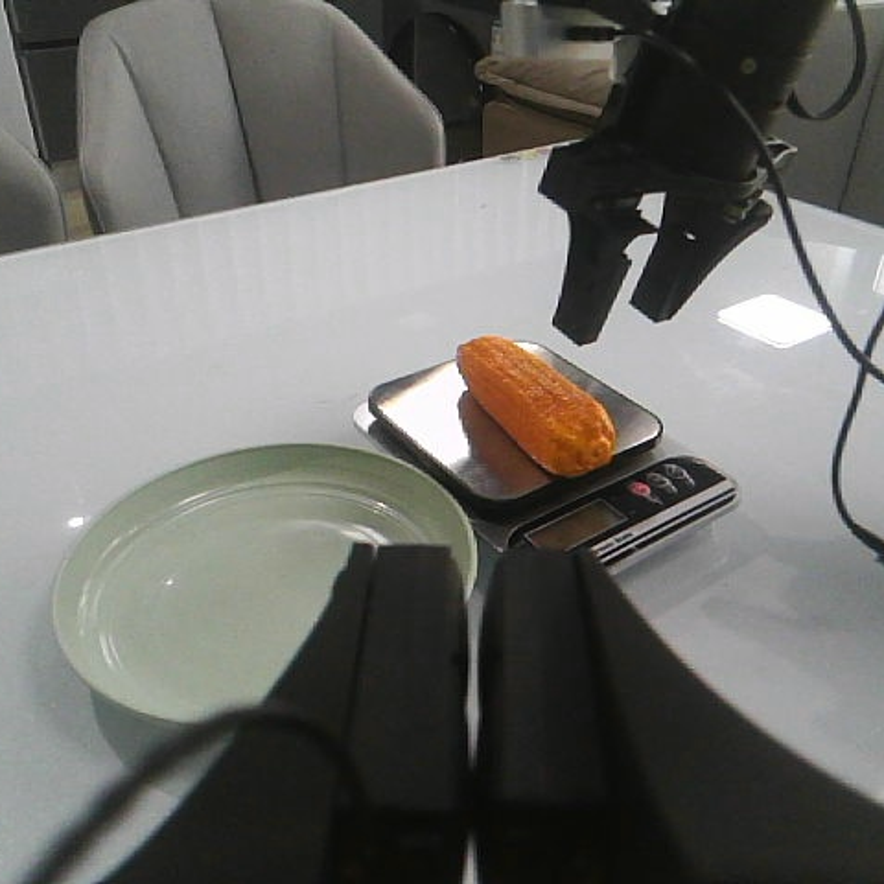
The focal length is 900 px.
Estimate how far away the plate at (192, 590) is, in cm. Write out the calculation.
Physical size ≈ 19.5 cm
Opposite edges: (70, 660), (427, 476)
Size in the image = √((427 - 70)² + (660 - 476)²) = 402 px
Depth = focal length × physical size / size in the image = 900 × 19.5 / 402 = 43.7 cm
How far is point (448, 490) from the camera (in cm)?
49.4
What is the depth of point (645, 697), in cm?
7.8
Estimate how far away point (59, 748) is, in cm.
37.9
